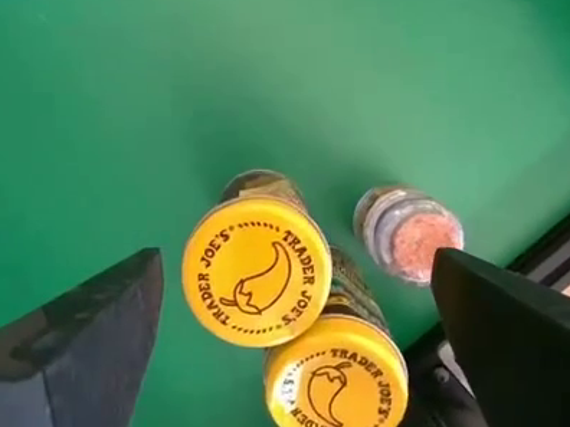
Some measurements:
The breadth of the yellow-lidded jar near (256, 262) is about 4 cm.
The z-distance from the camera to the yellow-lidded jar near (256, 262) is 14 cm.
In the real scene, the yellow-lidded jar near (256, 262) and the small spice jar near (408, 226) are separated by 9 cm, point to point.
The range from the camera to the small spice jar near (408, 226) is 20 cm.
